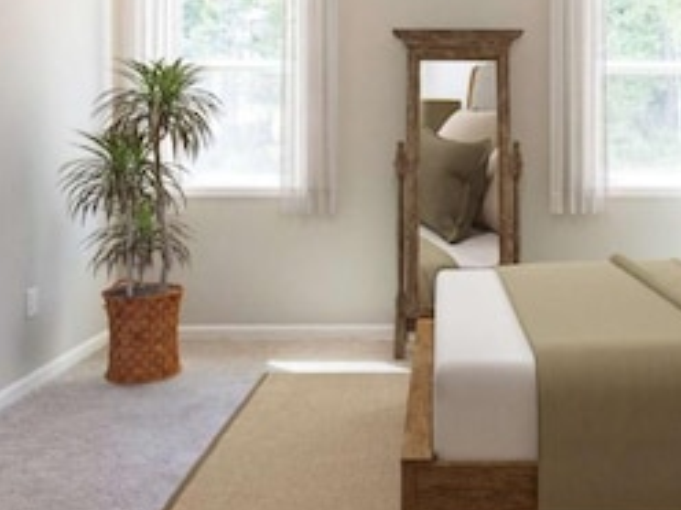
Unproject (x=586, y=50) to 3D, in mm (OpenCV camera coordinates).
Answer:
(1474, -1223, 4606)

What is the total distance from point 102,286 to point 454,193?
7.15 feet

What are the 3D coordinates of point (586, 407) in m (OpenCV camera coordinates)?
(0.65, 0.39, 2.13)

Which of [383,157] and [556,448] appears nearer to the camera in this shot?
[556,448]

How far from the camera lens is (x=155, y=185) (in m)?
4.41

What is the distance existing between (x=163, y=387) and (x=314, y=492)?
60.0 inches

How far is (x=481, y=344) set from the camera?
2.35 metres

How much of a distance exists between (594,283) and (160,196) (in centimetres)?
237

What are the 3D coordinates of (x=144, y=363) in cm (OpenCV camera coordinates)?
(-96, 52, 441)

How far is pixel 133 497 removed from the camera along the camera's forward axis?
3.07 meters

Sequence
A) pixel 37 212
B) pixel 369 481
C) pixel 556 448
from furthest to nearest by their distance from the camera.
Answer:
pixel 37 212, pixel 369 481, pixel 556 448

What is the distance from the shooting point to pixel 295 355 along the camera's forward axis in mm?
4799

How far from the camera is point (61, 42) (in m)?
4.46

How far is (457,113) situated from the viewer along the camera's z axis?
477cm

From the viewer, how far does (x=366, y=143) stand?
494cm

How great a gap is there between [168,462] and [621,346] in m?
1.91

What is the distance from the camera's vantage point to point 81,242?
16.1 ft

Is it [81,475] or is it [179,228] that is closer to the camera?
[81,475]

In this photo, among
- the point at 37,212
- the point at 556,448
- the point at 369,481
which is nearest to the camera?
the point at 556,448

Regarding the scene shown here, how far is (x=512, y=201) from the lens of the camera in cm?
478

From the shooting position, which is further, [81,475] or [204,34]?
[204,34]

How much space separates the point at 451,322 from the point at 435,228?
2218mm

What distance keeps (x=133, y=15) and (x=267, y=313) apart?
200 cm
